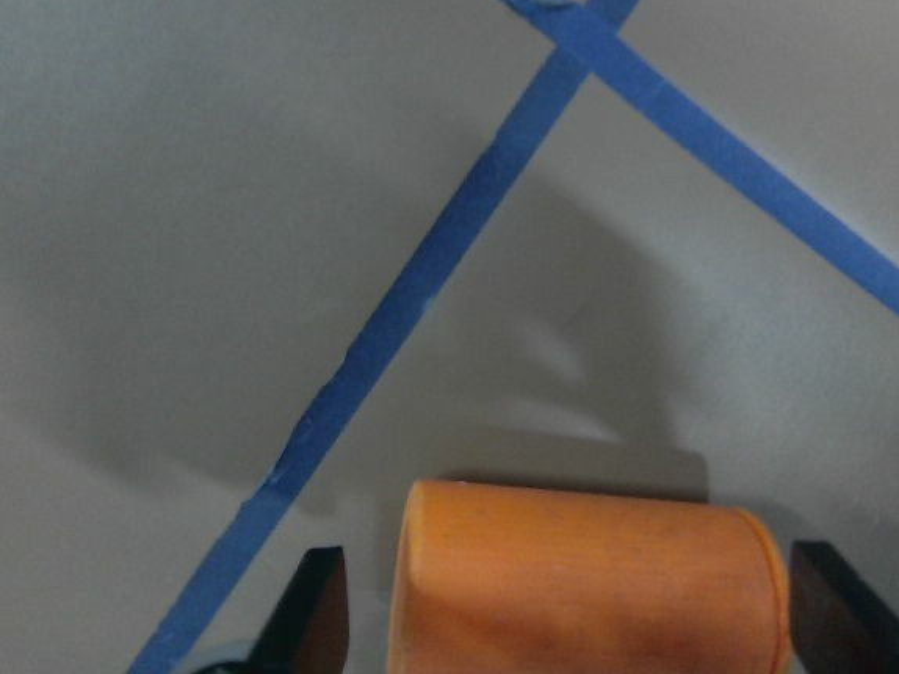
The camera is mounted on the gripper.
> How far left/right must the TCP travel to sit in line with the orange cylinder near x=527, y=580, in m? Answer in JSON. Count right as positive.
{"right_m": -0.008}
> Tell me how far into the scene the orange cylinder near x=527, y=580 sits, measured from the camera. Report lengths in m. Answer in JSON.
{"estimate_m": 0.145}
